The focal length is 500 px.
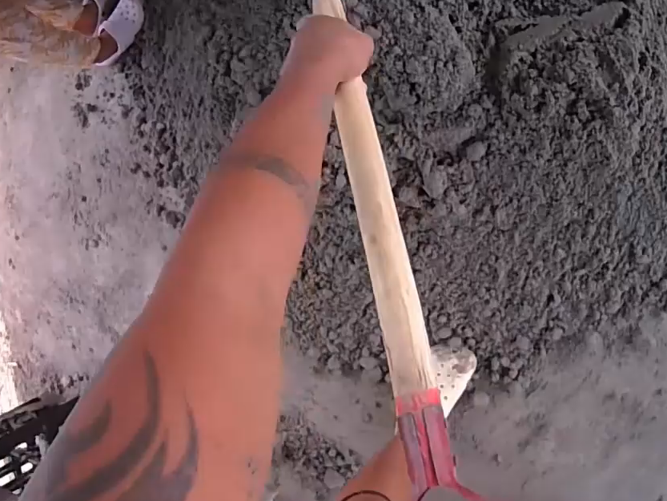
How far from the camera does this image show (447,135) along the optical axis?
2.319ft

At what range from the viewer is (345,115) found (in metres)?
0.46

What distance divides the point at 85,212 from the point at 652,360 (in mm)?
1551

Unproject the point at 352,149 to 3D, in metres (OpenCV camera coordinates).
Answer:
(0.017, -0.092, 0.446)

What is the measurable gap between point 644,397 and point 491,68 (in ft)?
2.63

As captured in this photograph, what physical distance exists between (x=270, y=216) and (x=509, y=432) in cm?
97.3

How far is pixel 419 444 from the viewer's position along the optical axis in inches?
13.32

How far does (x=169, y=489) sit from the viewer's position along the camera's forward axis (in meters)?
0.16

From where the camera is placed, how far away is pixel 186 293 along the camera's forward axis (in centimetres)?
23.0

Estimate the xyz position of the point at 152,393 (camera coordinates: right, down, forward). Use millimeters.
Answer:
(-72, 55, 182)

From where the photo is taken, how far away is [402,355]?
0.37m

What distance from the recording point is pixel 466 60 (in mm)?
637

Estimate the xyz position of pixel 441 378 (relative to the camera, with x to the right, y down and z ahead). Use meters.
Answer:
(0.227, 0.264, 0.994)

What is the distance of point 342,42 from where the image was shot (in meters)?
0.43

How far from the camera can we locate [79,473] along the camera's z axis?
0.15m
